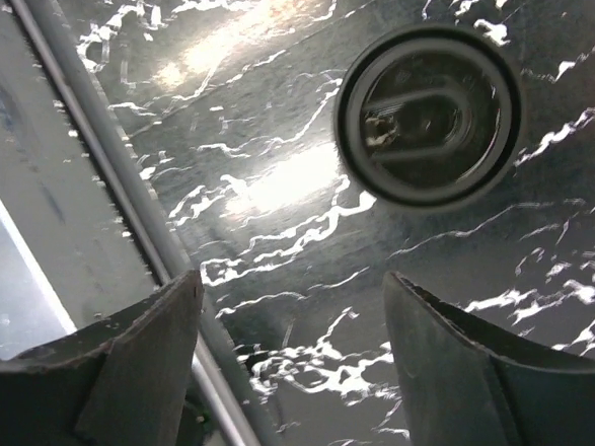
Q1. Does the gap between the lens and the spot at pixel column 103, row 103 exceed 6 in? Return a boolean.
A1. true

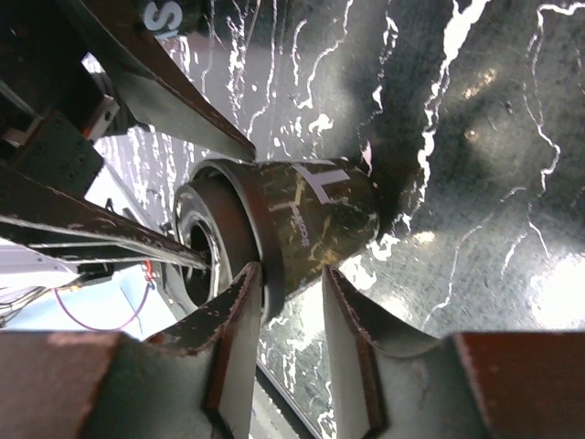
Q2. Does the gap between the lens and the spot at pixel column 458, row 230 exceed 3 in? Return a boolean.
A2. true

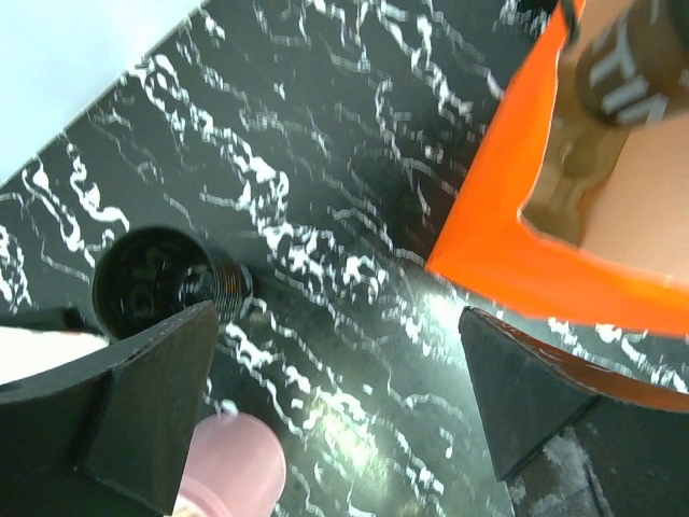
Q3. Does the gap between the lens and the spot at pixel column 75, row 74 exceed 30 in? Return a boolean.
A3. false

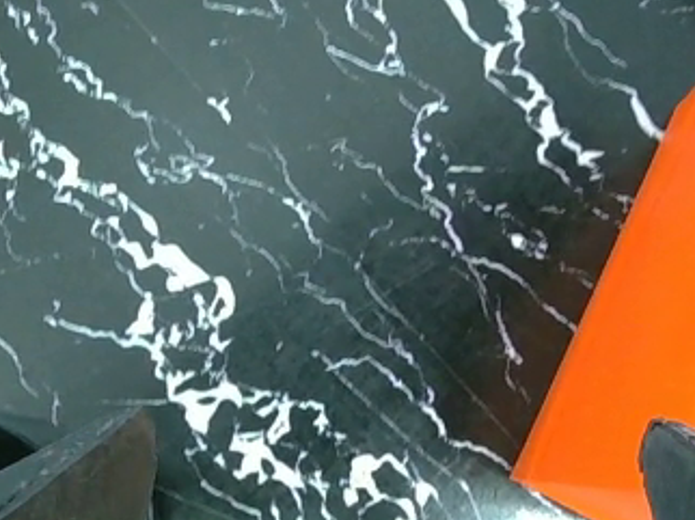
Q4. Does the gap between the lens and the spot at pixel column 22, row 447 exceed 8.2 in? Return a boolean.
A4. true

